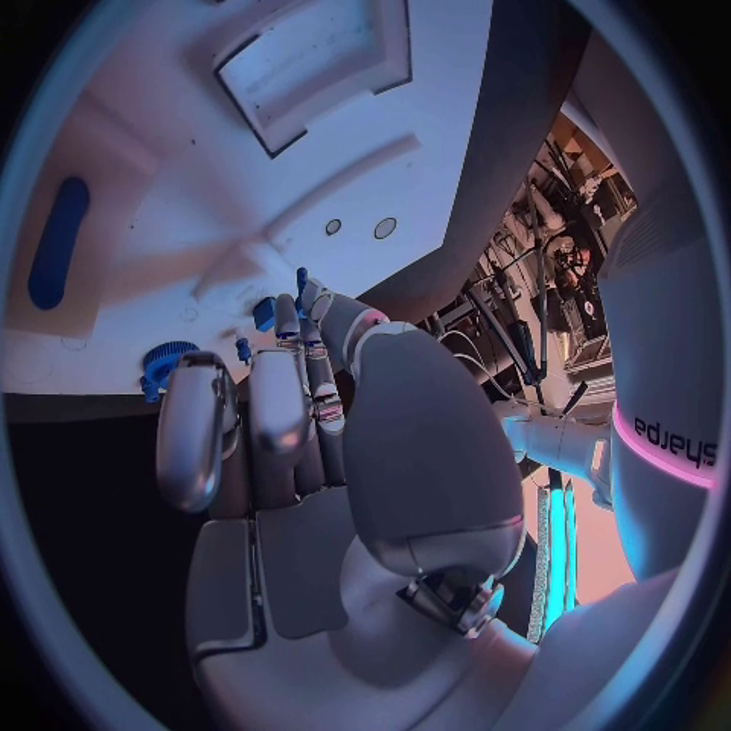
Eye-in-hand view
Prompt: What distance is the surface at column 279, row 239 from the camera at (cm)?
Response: 12.3 cm.

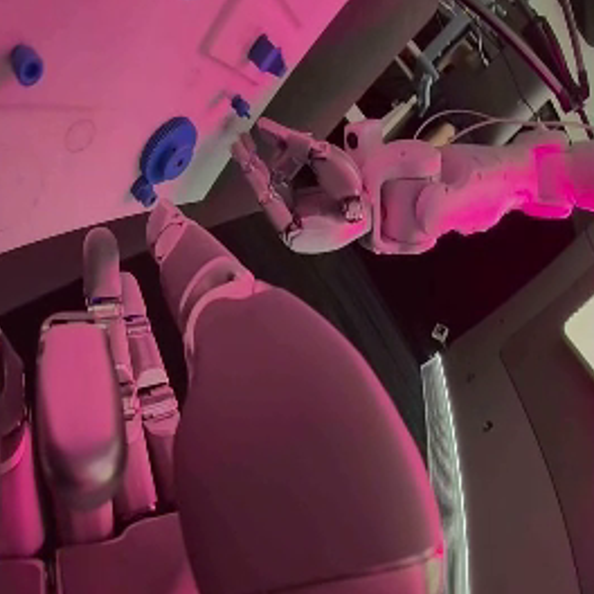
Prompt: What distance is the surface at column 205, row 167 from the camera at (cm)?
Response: 36.4 cm.

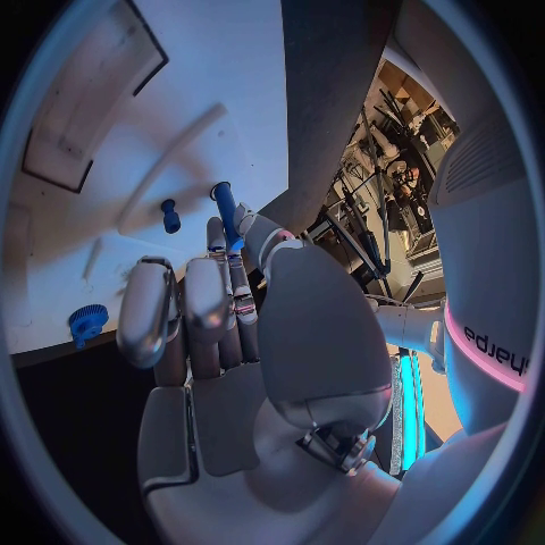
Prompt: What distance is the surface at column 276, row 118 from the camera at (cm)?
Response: 10.9 cm.

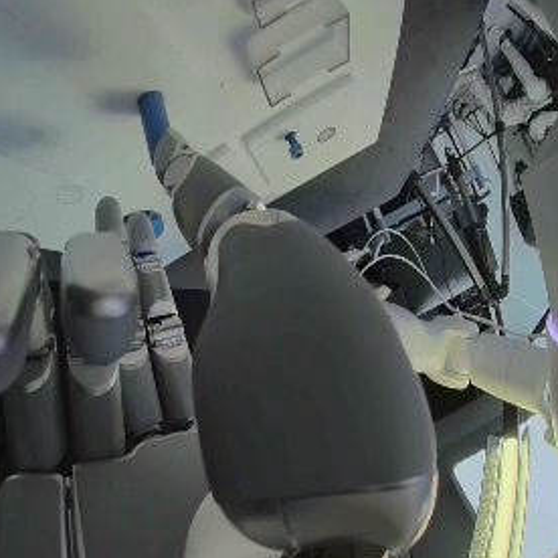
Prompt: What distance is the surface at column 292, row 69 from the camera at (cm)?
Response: 16.9 cm.

